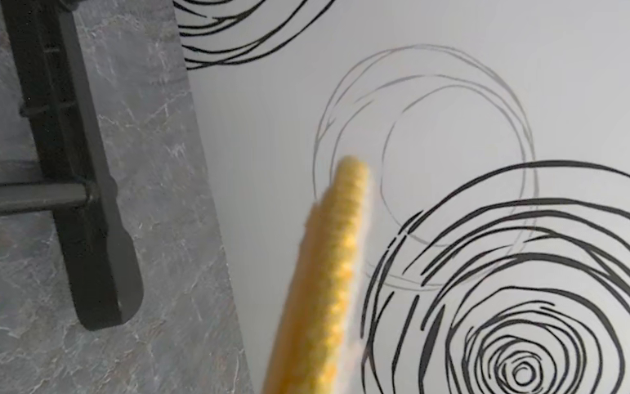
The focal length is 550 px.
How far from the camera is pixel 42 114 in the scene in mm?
264

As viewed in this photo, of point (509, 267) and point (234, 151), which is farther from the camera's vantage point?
point (234, 151)

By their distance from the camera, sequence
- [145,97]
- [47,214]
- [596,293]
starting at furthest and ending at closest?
1. [596,293]
2. [145,97]
3. [47,214]

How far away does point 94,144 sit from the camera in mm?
273

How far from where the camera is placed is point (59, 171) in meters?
0.265

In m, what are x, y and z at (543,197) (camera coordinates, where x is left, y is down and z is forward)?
(-0.192, 0.003, 0.483)

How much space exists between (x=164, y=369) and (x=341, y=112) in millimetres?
271

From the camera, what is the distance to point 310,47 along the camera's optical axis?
0.512 metres

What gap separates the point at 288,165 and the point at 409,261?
140 millimetres

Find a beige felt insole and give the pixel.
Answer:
(310, 365)

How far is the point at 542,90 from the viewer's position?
478 millimetres

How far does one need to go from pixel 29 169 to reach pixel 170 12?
0.771ft

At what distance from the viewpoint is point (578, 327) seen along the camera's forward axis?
19.11 inches

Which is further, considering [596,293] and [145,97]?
[596,293]

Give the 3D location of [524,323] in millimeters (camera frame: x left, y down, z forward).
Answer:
(-184, 107, 494)

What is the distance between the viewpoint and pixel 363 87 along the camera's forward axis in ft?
1.656

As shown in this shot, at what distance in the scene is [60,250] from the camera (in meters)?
0.268

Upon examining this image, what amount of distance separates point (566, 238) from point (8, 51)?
435mm
